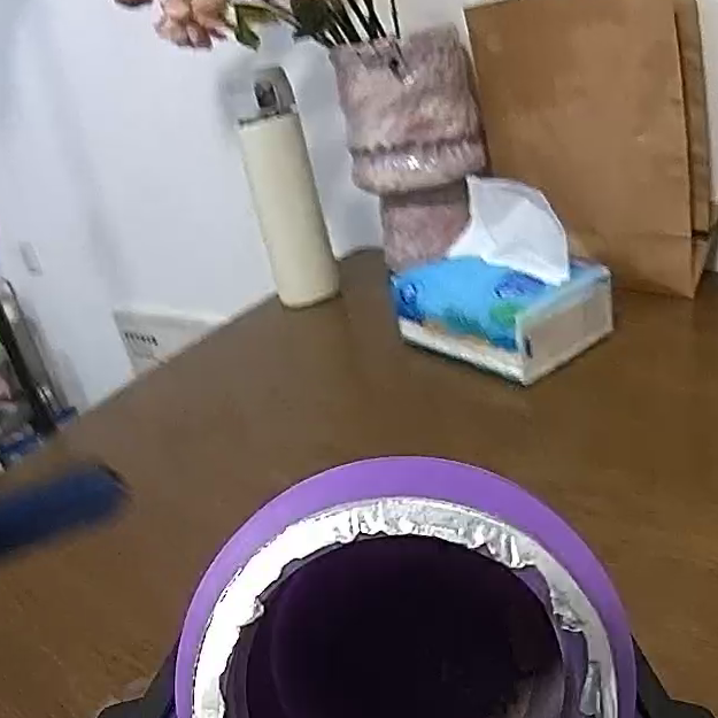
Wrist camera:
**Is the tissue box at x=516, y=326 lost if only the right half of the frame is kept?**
no

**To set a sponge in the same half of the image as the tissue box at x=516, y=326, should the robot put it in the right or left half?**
right

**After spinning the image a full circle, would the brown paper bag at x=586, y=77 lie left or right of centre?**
right

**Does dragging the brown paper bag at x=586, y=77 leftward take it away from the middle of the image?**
no

